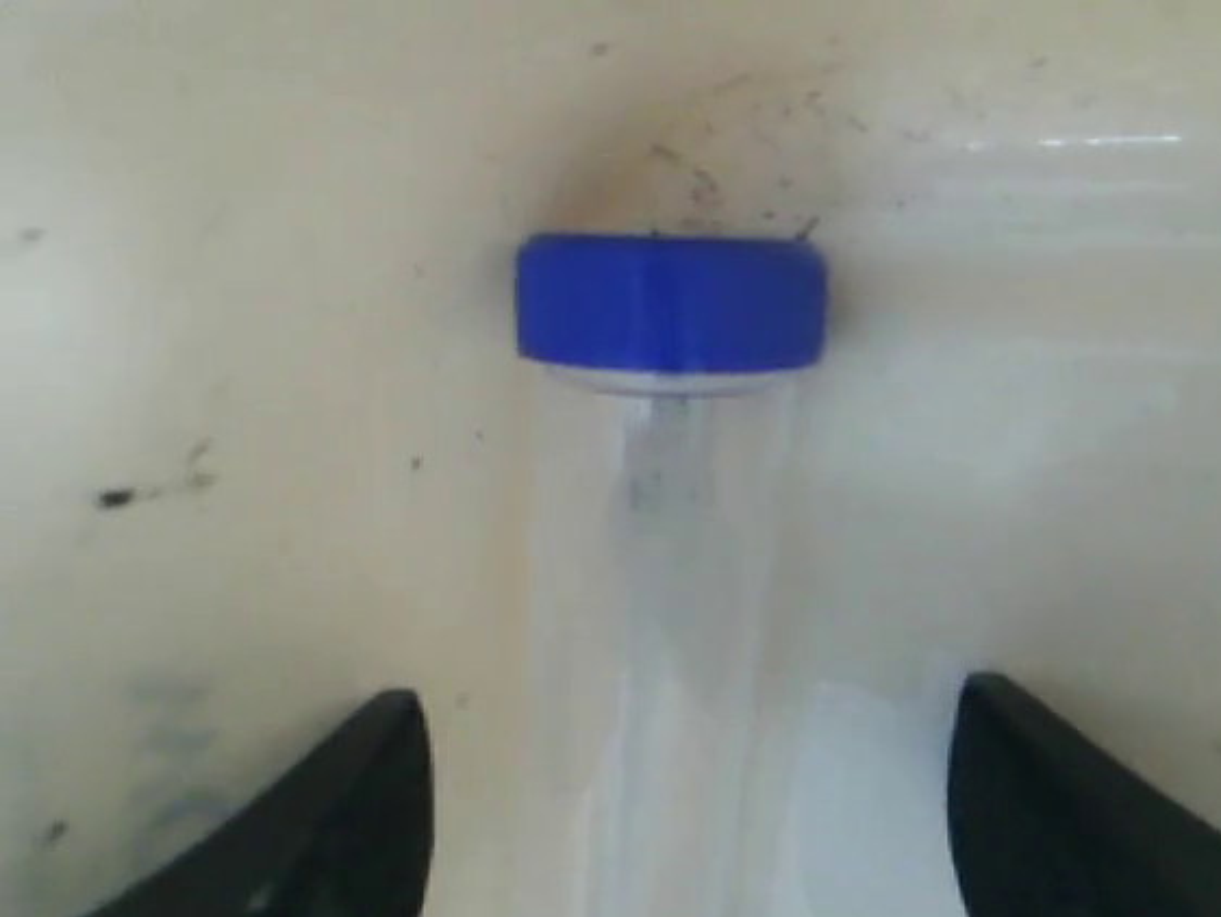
- I'd like to know the width of the blue cap at pixel (670, 300). Report lengths in millimeters. Digits only.
= 12
- Quick question, how long is the blue cap at pixel (670, 300) in millimeters? Digits only.
= 31
